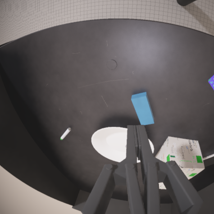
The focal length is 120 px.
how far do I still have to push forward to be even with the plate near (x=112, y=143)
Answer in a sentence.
Along where the gripper points, the separation between its tips and the plate is 145 mm.
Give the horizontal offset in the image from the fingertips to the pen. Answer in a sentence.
The sideways correction needed to align the end effector with the pen is 198 mm left.
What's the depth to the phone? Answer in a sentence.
The range from the camera to the phone is 311 mm.
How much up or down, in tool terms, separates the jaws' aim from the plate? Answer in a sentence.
The TCP, moving up or down in the tool frame to center on the plate, needs to go 155 mm down.
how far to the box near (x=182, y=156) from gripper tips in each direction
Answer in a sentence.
In the tool frame, the box near (x=182, y=156) is offset from the fingertips by 120 mm right, 123 mm down and 57 mm forward.
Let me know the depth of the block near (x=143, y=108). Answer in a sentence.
Seen from the camera, the block near (x=143, y=108) lies at a depth of 226 mm.
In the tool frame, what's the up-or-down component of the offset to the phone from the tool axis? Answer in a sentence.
The vertical component of the phone's offset from the gripper axis, in the wrist image, is 221 mm down.
